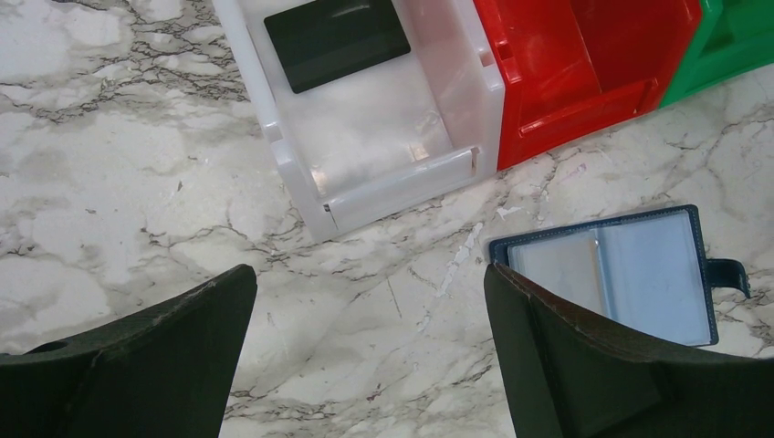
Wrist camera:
Estimate how much forward motion is left before the fingertips come level with the black credit card. Answer in cm. 18.0 centimeters
Would you say the white bin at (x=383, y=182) is less than 20 centimeters from the gripper's fingertips? Return a boolean. true
Left of the end effector or right of it, where's the black credit card? left
